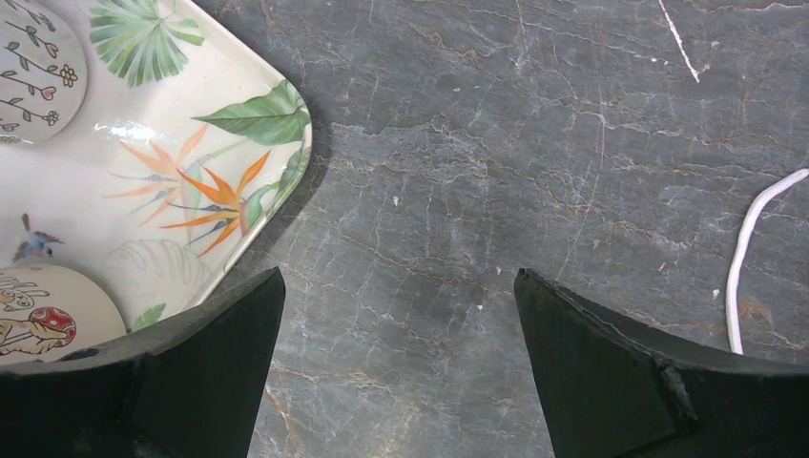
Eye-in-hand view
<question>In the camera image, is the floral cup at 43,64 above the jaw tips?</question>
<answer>Yes.</answer>
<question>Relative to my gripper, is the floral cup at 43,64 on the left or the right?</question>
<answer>Left.</answer>
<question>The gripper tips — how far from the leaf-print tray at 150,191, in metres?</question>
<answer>0.187 m.</answer>
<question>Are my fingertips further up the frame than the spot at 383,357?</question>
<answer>Yes.</answer>
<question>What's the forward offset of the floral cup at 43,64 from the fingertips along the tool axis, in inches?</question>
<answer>4.9 in.</answer>
